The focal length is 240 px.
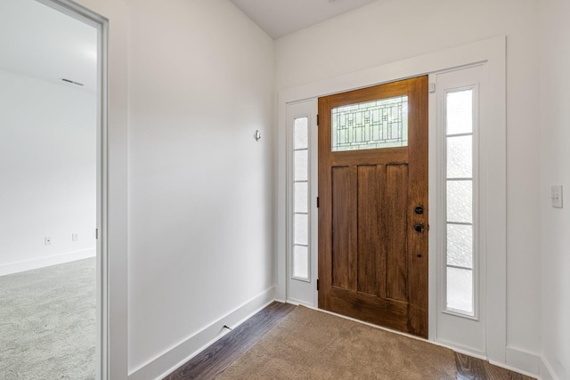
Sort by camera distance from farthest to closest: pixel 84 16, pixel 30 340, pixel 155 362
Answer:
1. pixel 30 340
2. pixel 155 362
3. pixel 84 16

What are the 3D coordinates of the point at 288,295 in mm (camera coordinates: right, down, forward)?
(36, 1213, 2791)

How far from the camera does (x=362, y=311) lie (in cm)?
233

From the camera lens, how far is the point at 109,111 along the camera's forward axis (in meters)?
1.42

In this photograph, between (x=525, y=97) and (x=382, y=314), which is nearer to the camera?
(x=525, y=97)

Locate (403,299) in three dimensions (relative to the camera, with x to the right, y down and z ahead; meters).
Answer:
(1.03, 0.95, 2.12)

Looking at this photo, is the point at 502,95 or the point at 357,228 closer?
the point at 502,95

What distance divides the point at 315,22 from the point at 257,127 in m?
1.26

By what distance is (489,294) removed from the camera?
1791 mm

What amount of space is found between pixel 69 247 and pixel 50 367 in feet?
11.0

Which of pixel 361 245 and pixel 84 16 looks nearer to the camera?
pixel 84 16

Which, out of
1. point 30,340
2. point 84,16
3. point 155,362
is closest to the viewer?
point 84,16

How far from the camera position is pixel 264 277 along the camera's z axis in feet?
9.04

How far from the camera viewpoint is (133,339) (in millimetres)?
1549

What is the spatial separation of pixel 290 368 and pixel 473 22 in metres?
2.92

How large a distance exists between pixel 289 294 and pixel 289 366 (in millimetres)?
1031

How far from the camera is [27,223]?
12.6ft

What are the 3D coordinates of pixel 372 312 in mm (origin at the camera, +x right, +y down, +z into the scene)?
(815, 1142, 2266)

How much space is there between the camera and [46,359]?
1.83 m

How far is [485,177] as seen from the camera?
5.94ft

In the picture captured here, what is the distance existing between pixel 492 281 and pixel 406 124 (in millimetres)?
1369

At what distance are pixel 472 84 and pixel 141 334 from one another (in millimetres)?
2966

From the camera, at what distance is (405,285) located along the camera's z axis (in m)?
2.11
